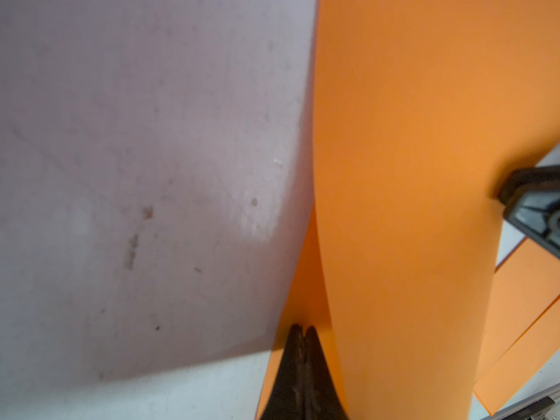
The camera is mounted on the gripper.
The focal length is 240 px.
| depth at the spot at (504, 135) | 73mm |
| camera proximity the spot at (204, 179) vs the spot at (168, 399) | the spot at (204, 179) |
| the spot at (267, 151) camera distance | 61mm |
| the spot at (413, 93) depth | 61mm |
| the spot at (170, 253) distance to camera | 66mm |
